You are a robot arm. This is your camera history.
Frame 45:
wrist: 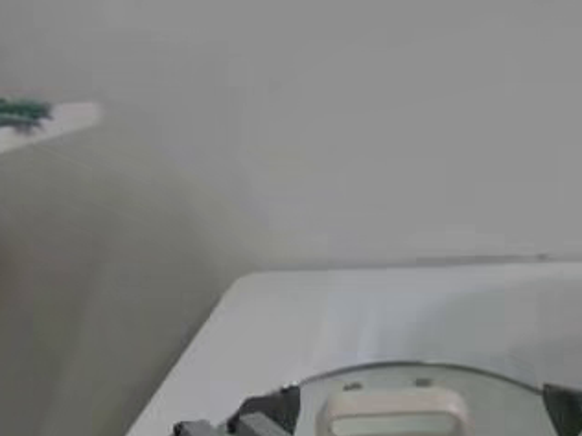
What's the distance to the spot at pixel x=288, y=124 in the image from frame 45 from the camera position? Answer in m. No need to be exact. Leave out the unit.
0.68

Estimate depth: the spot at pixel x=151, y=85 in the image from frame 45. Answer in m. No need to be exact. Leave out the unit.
0.70

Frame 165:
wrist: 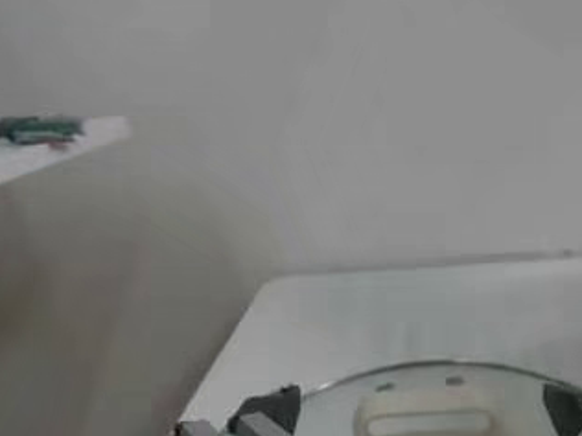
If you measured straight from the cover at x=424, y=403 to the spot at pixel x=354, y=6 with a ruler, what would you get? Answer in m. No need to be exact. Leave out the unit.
0.44

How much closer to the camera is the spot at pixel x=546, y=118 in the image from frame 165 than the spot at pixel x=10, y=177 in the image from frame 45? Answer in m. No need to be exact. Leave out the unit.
0.15

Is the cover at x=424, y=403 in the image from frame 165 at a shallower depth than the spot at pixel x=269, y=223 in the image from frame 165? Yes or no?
Yes.

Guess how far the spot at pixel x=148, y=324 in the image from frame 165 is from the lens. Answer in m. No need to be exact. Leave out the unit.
0.80

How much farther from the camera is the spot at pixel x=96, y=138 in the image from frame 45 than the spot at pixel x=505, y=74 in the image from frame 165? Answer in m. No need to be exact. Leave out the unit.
0.11

